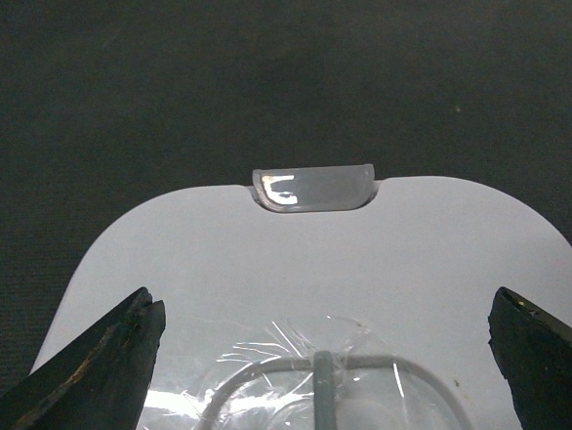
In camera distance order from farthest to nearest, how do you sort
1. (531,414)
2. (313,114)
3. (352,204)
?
(313,114)
(352,204)
(531,414)

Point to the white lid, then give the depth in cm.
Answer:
(213, 256), 16.8 cm

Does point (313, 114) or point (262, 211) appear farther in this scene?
point (313, 114)

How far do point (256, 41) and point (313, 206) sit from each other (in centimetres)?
21.5

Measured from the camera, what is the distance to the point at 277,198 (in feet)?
0.617

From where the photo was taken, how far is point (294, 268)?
0.162 metres

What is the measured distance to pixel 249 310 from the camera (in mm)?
151

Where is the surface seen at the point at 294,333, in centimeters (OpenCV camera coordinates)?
(0.3, 4.4, 14.4)

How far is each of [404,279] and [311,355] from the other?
0.158 feet

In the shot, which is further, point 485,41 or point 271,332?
point 485,41

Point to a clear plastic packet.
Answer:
(309, 382)

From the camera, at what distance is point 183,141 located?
9.95 inches

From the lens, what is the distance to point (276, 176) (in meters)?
0.198

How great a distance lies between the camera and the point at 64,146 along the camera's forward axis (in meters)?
0.254

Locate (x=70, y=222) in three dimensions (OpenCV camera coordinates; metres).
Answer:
(-0.114, 0.004, 0.209)

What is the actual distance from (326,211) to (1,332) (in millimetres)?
153

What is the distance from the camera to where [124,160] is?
24.3 centimetres

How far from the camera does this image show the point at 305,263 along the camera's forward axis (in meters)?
0.163

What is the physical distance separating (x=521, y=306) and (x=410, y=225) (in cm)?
8.4
